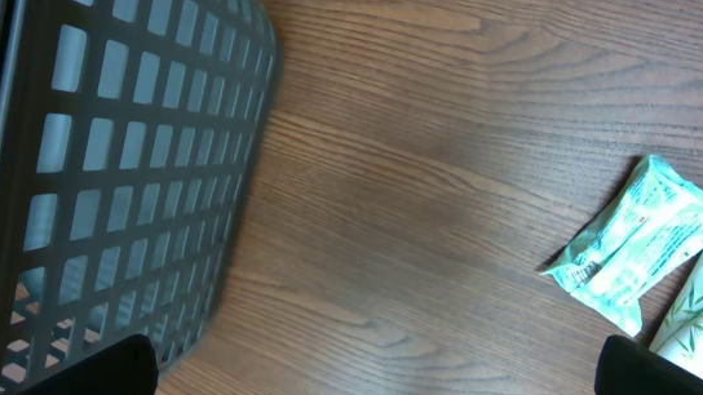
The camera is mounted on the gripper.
Query: Between the spot at (689, 138) and the spot at (21, 344), which is further from where the shot was taken? Answer in a sentence.
Result: Between the spot at (21, 344) and the spot at (689, 138), the one lying at greater depth is the spot at (689, 138).
Query: What distance is the spot at (522, 183) from the camera at? Answer in a sentence.
Result: The camera is separated from the spot at (522, 183) by 348 millimetres.
Query: Estimate depth: the spot at (199, 3). Answer in a sentence.
Result: Relative to the camera, the spot at (199, 3) sits at a depth of 245 millimetres.
Query: Tell me which of the spot at (56, 247) and the spot at (292, 292) is more distant from the lens. Answer in a sentence.
Result: For the spot at (56, 247) versus the spot at (292, 292), the deeper object is the spot at (292, 292).
